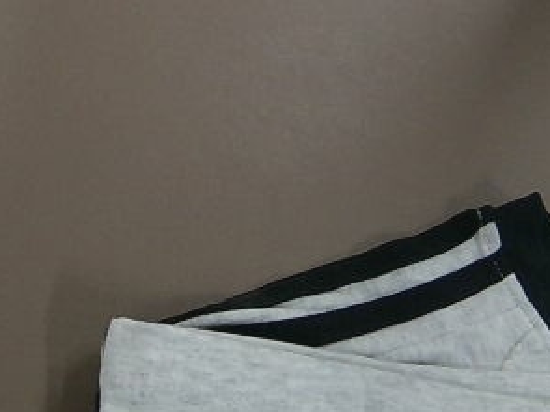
What's the 3D distance the spot at (306, 40) to the spot at (390, 191)? 76 mm
the depth at the spot at (390, 191)? 369 mm
What's the z-distance of the spot at (275, 127) from the camera? 360 mm
Quick check: how far is the spot at (457, 112) from the spot at (275, 127)? 91 mm
Say the depth of the spot at (511, 183). 395 mm
What's the camera depth reading for the spot at (385, 217)? 363 mm
distance camera the spot at (517, 254) 377 mm
Give me the depth of the spot at (306, 40). 383 mm
